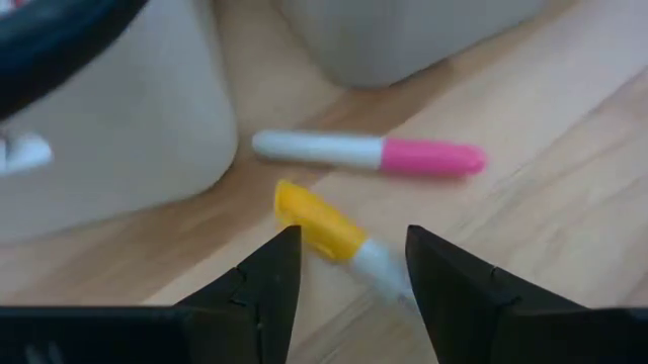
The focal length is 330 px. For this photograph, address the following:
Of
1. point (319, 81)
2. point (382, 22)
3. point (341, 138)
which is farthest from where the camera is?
point (319, 81)

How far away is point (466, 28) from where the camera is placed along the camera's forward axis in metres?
0.137

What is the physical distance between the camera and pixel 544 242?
12.2 centimetres

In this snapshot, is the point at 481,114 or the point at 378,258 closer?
the point at 378,258

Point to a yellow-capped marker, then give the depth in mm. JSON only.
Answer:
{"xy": [329, 231], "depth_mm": 116}

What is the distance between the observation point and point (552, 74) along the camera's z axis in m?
0.150

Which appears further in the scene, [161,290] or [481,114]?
[481,114]

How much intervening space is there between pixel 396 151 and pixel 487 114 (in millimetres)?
50

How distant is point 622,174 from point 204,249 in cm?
16.8

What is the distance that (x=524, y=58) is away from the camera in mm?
153

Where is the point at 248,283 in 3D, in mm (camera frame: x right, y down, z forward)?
(-16, 20, 67)

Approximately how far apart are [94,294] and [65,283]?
0.013 meters

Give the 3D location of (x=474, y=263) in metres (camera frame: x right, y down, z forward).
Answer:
(0.035, 0.019, 0.078)

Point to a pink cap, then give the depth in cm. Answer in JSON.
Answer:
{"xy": [433, 157], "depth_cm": 12.5}

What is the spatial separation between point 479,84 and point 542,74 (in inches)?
1.19

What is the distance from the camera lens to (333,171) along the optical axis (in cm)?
13.4

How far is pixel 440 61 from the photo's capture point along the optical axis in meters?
0.154

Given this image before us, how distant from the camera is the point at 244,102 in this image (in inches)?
5.82

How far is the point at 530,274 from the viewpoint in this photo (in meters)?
0.118
